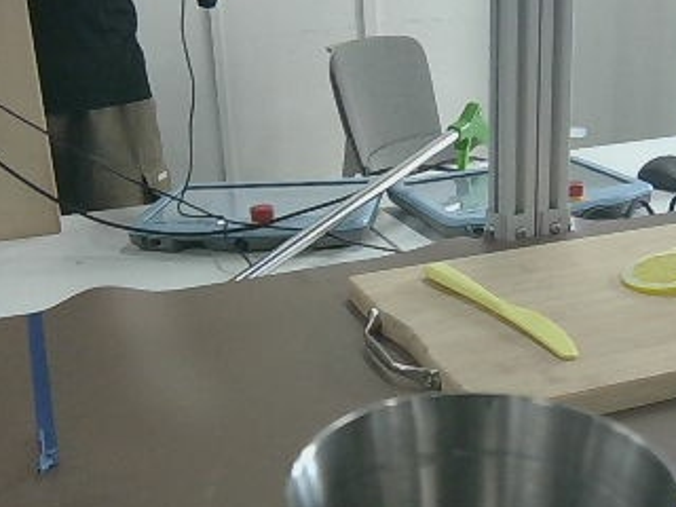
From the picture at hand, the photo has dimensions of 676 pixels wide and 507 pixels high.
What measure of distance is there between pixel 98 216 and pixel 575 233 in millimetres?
761

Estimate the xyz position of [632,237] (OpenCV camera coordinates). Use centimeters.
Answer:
(23.0, -1.2, 75.6)

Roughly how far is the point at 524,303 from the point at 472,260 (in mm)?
91

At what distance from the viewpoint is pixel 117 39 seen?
168.5 cm

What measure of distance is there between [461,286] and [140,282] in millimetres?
539

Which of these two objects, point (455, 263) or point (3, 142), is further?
point (3, 142)

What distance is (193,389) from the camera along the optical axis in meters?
0.587

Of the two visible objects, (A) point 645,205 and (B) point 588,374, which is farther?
(A) point 645,205

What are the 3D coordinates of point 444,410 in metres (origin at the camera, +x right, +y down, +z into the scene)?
(0.022, 0.033, 0.201)

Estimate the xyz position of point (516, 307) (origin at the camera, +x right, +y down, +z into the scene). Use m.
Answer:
(0.114, 0.034, 0.619)

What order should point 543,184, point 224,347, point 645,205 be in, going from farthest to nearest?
point 645,205 > point 543,184 > point 224,347

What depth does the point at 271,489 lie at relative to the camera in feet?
1.554

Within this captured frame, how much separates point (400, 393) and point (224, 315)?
0.183 m

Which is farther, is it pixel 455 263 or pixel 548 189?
pixel 548 189

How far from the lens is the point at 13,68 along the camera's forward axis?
1.243 m

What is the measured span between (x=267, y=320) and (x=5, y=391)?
0.178 m

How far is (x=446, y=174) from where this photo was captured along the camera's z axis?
137.2 cm

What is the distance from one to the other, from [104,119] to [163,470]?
1256 mm

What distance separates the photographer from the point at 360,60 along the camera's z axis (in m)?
2.166

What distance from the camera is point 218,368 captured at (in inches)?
24.22

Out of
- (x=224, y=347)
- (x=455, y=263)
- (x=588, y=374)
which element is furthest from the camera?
(x=455, y=263)

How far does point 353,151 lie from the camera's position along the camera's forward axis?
7.078 feet

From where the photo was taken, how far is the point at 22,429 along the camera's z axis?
21.71 inches
